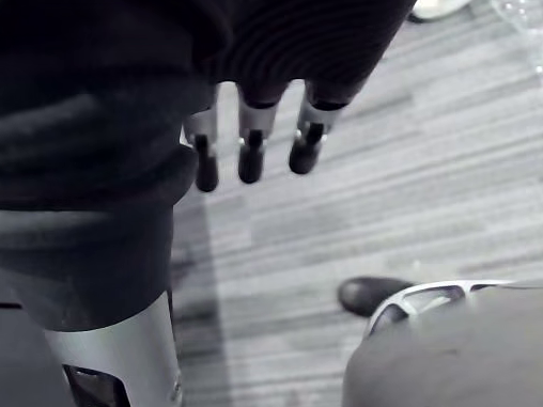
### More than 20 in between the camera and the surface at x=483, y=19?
Yes.

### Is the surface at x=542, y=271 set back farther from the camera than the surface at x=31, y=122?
Yes.

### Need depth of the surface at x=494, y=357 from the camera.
The depth is 5.4 in.

